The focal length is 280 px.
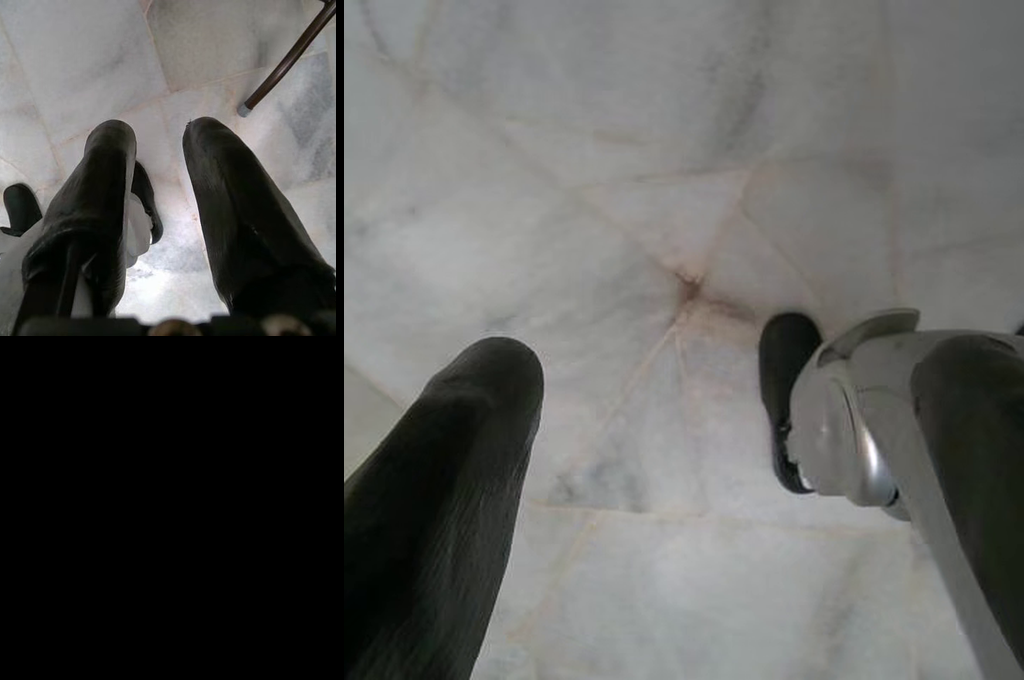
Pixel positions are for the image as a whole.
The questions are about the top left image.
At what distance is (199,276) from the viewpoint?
2.123ft

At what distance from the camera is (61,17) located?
57.2cm

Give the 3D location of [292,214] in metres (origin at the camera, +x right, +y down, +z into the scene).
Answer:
(0.041, 0.015, 0.094)

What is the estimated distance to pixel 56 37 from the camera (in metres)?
0.577

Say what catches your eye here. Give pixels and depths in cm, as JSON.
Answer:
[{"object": "table leg", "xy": [289, 59], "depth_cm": 50.6}]

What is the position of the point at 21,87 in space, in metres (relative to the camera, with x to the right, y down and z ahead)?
(-0.315, -0.172, 0.591)

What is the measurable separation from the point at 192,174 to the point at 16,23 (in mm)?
647

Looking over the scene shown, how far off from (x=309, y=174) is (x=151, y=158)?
34.5 cm

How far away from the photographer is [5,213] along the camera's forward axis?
0.626m

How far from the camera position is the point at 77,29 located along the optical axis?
1.888 feet

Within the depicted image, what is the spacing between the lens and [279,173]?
624mm

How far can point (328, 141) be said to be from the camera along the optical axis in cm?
61.9

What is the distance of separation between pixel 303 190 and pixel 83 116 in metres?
0.506

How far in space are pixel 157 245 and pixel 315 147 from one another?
406mm

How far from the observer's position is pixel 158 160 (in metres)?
0.611
